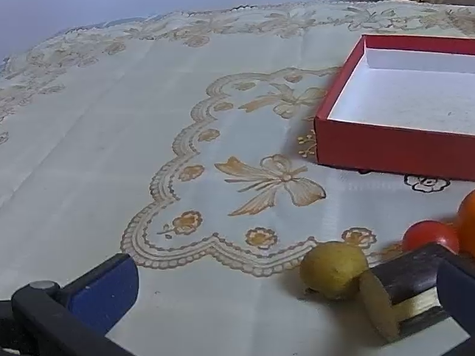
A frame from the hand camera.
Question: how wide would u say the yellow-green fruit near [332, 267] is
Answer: I'd say 2.5 cm.

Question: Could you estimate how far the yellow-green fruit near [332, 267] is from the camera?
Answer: Roughly 18.8 cm from the viewpoint.

